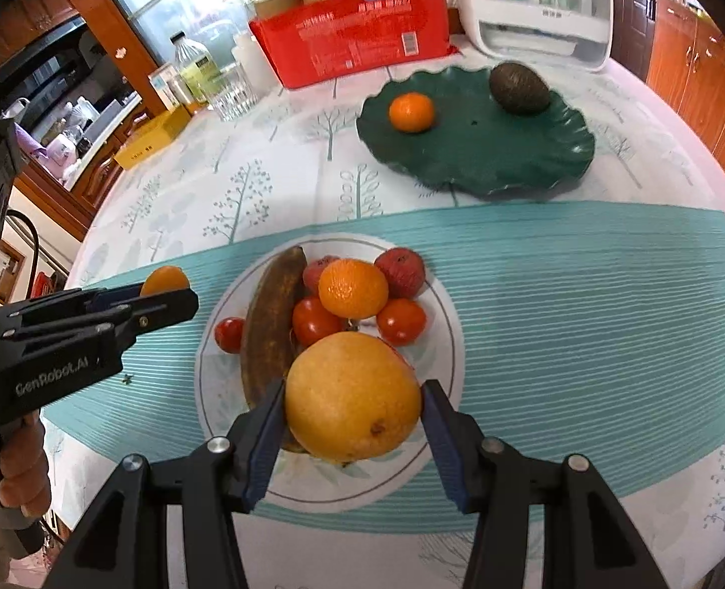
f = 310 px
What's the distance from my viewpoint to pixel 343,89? About 37.3 centimetres.
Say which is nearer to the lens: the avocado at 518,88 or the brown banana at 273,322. The brown banana.
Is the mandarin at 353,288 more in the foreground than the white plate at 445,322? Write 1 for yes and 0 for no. 1
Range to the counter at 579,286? About 17.7 centimetres.
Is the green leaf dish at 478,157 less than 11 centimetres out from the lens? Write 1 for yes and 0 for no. 0
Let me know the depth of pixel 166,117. About 45.1 centimetres.
